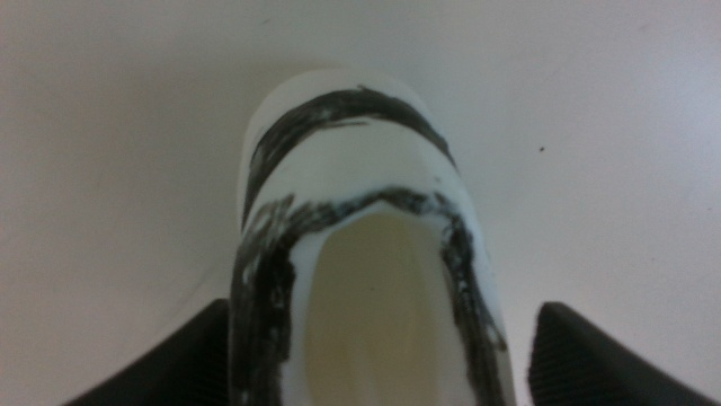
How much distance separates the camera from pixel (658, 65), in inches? 4.8in
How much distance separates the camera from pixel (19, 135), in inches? 4.4in
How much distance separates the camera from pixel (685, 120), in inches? 5.0in
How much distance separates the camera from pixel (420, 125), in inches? 4.7in
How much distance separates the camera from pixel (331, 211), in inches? 2.7in
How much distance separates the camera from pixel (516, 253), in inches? 5.1in
